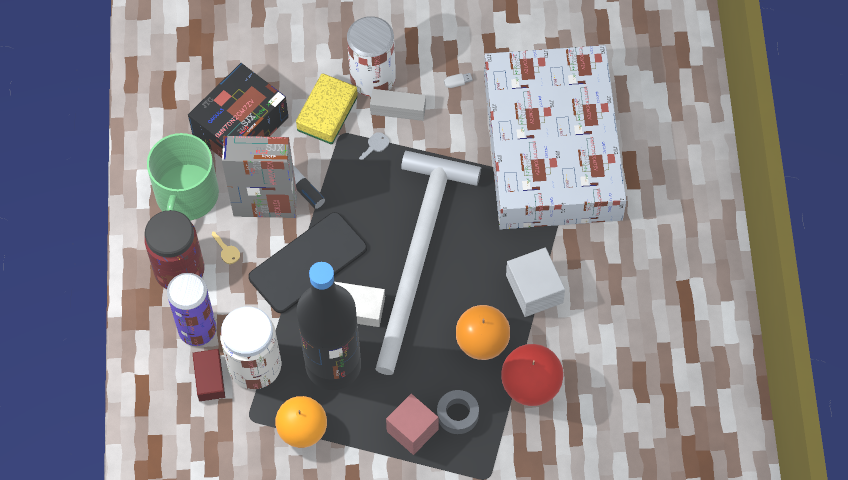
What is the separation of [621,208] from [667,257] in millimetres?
95

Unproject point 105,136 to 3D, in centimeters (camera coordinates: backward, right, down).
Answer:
(-402.0, -61.8, -20.1)

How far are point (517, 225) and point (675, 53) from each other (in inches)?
14.52

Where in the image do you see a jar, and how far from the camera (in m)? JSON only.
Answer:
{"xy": [172, 246], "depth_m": 2.762}

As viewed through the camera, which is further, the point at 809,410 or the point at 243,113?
the point at 243,113

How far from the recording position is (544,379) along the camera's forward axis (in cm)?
273.3

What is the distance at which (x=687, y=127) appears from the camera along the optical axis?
2.97 metres

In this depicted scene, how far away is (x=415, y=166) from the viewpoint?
292.6 centimetres

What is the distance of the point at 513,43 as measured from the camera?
119.53 inches

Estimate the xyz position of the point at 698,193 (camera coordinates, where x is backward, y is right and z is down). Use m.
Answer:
(-2.928, 0.388, -0.066)

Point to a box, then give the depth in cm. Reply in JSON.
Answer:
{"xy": [238, 109], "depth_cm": 292.1}

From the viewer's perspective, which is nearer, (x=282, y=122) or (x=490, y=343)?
(x=490, y=343)

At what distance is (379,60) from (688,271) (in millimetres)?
522

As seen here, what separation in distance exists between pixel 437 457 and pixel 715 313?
0.44 meters

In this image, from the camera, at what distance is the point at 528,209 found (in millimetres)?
2855

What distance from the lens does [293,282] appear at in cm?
286.5

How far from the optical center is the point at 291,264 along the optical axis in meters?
2.88

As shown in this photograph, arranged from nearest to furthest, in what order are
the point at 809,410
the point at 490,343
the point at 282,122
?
the point at 809,410 → the point at 490,343 → the point at 282,122

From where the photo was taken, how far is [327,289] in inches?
100.95
